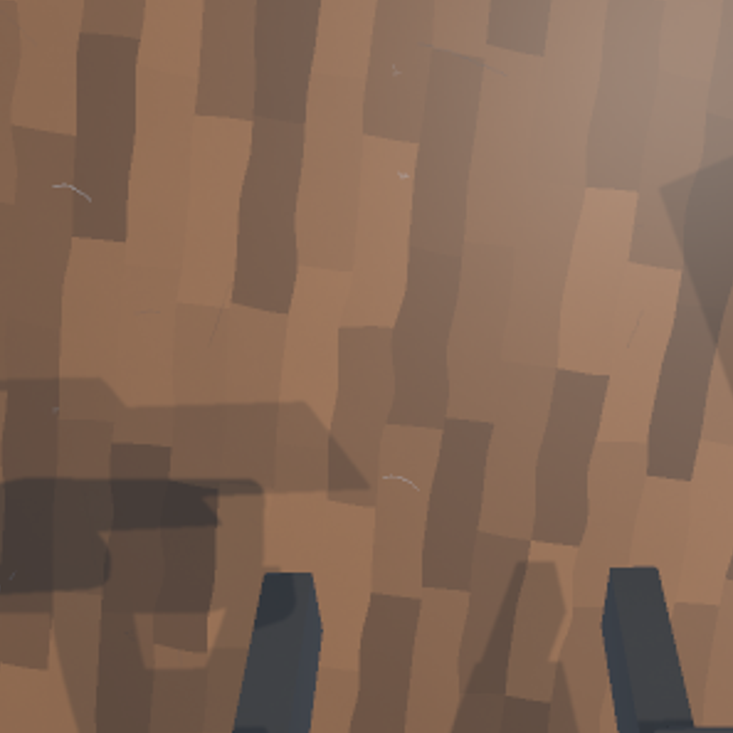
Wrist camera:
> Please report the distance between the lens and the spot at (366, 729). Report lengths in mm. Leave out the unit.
184
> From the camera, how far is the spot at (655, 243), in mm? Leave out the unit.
170
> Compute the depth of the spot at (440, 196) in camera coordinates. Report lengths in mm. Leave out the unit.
173
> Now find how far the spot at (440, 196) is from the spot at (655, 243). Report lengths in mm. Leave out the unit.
42
